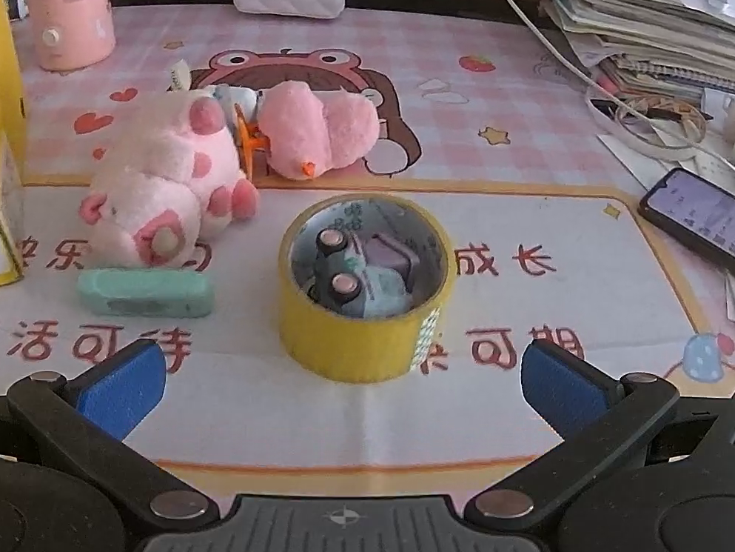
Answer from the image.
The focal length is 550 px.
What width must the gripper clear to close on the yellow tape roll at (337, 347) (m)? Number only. 0.073
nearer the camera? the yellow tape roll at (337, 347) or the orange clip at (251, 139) yellow tape roll
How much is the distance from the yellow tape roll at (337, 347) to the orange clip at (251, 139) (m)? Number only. 0.153
